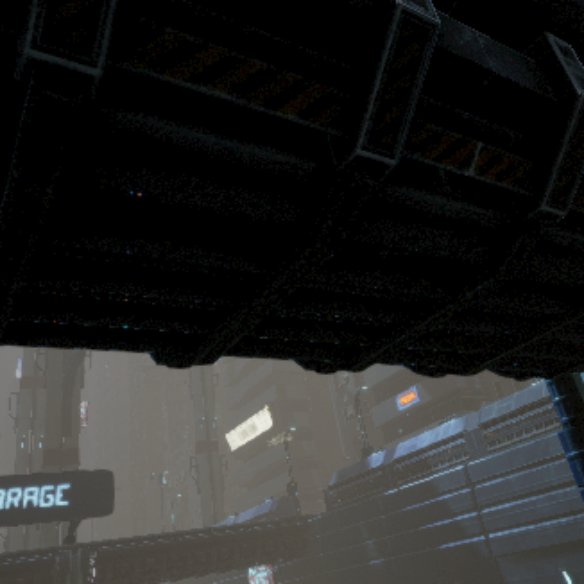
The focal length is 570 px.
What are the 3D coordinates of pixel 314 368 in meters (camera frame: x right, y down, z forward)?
(0.20, 0.65, 5.00)

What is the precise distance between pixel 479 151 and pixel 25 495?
90.5 feet

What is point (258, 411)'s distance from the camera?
63.5 metres

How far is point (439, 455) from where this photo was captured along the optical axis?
27072mm

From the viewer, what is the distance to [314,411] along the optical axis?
207 feet

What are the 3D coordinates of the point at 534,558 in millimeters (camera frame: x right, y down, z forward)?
(9236, 10010, 22034)

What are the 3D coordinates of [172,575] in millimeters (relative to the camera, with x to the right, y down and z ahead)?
(-5963, 14285, 30149)

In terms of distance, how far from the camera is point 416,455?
28310 millimetres

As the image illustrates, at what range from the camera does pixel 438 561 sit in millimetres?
25769

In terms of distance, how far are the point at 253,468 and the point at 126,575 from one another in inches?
1414

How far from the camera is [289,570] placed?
117 feet

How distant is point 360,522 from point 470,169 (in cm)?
3043

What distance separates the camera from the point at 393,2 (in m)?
2.37

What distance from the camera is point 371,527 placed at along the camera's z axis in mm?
29656

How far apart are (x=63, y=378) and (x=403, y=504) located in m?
25.0

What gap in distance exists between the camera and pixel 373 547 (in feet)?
96.5

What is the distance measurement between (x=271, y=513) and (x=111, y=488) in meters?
14.5
